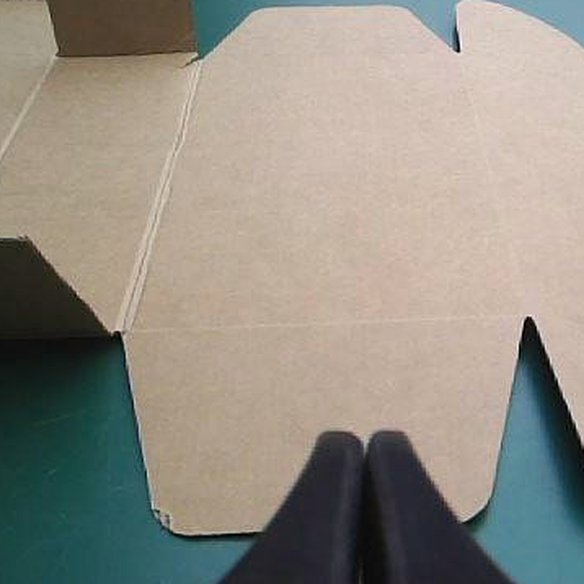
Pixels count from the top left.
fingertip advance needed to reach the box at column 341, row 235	298 mm
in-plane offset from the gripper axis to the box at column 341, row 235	8 mm to the left / 56 mm down
